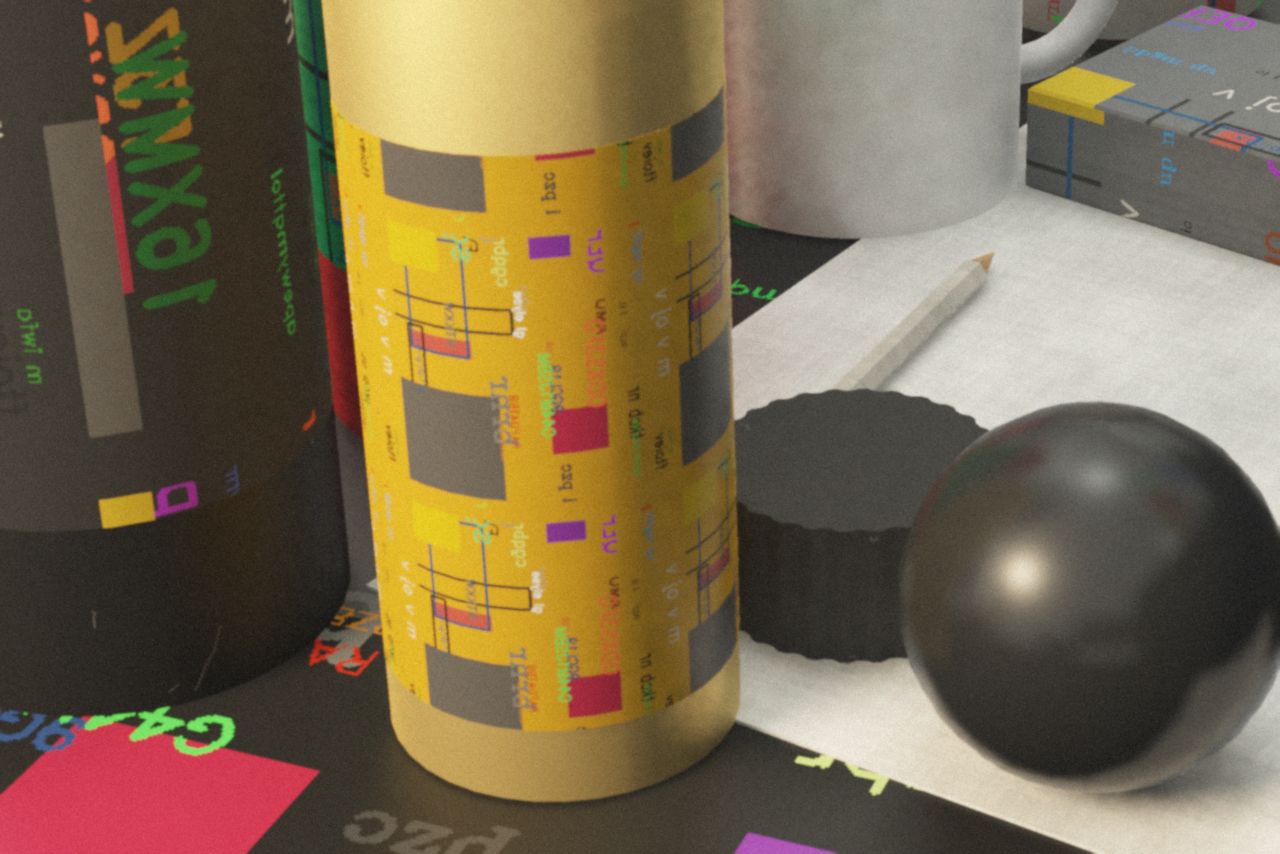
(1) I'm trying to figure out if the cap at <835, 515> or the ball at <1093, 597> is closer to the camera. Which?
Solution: The ball.
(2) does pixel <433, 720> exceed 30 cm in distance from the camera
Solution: Yep.
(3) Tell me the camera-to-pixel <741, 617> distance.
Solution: 53.7 cm.
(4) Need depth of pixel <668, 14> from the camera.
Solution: 43.4 cm.
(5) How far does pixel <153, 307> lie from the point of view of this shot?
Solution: 48.7 cm.
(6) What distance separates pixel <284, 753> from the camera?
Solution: 50.9 cm.
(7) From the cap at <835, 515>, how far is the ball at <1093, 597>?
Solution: 7.9 cm.
